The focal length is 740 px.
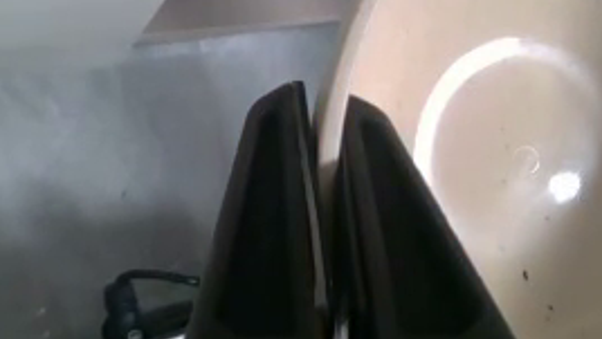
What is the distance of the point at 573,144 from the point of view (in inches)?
6.99

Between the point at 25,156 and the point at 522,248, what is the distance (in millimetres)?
635

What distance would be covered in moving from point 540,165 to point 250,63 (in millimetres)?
702

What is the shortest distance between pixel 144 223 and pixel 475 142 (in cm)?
63.2

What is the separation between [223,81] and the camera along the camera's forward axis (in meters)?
0.838

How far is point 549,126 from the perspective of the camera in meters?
0.176

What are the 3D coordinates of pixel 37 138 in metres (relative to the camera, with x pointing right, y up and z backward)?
(-0.268, 0.032, -0.726)

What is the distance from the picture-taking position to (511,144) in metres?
0.174

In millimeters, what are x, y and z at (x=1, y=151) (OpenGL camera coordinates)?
(-297, 18, -708)

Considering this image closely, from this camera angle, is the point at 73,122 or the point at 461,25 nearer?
the point at 461,25

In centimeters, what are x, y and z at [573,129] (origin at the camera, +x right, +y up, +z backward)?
(6.5, 1.0, -17.7)

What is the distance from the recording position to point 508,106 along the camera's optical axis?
172 millimetres

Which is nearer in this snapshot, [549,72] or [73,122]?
[549,72]

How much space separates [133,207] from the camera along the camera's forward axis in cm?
76.3

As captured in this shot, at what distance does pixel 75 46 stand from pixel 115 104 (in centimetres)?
18.2

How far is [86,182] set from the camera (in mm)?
744

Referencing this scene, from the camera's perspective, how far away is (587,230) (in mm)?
179

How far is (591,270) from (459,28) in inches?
2.66

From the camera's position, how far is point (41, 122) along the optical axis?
2.400 ft

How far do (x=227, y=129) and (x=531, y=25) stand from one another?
678mm
